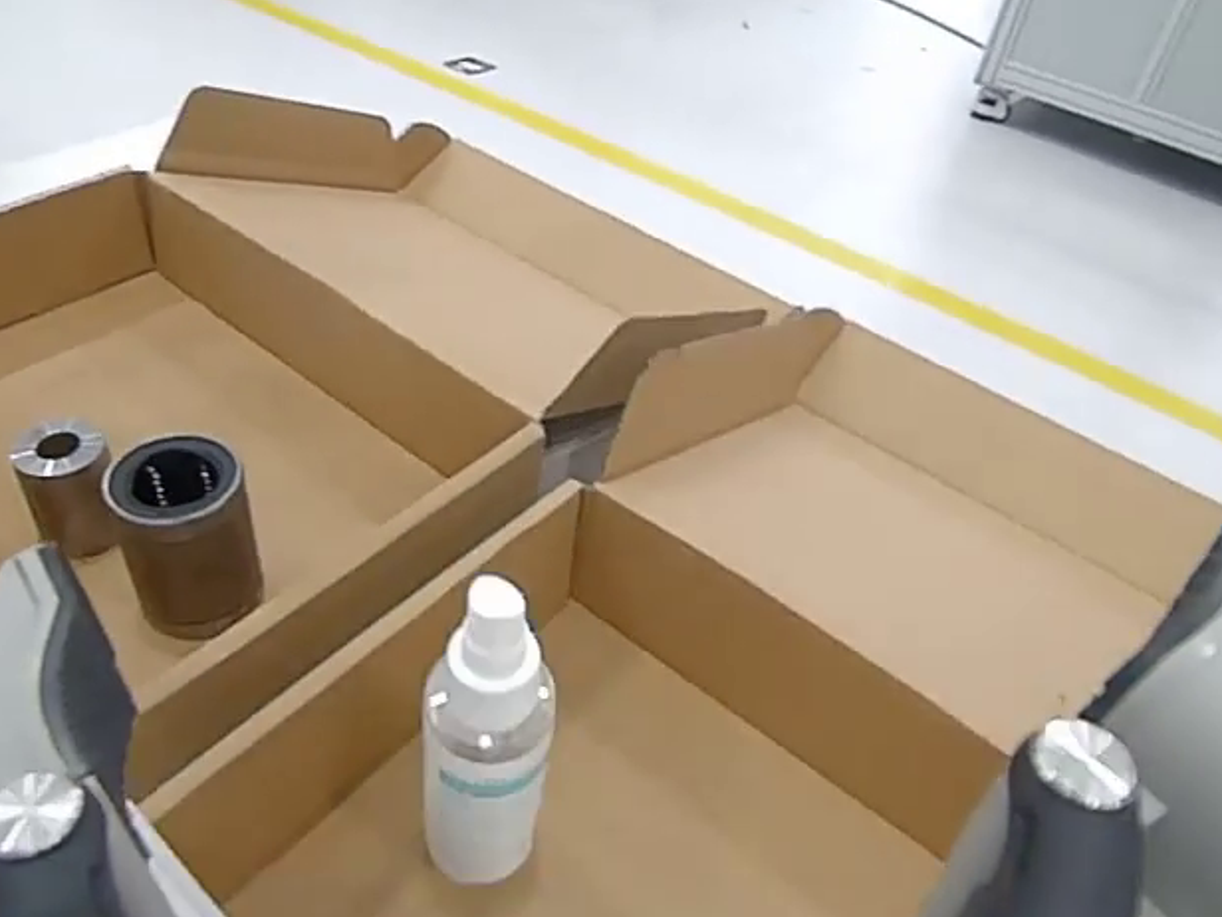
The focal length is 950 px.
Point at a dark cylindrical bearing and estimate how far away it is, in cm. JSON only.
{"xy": [179, 491], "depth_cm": 38.4}
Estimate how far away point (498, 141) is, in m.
2.02
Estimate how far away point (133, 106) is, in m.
1.96
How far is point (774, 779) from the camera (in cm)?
37.5
